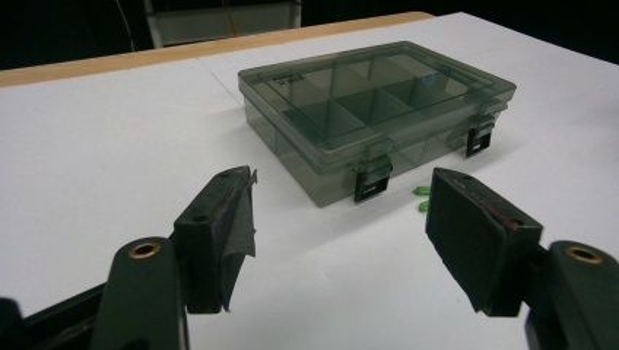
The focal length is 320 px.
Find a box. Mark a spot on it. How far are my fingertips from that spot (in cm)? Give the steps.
Where the fingertips would meet: pixel (336, 196), depth ≈ 11.4 cm
Box: pixel (428, 115), depth ≈ 22.6 cm
Forward = object depth - fingertip depth = 22.6 - 11.4 = 11.2 cm
Right of the fingertips ≈ 7.5 cm
Down from the fingertips ≈ -5.0 cm
Total distance = sqrt(forward^2 + right^2 + down^2) = sqrt(11.2^2 + 7.5^2 + (-5.0)^2) = 14.4 cm
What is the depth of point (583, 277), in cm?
5.6
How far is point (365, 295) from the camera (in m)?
0.172
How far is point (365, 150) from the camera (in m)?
0.199
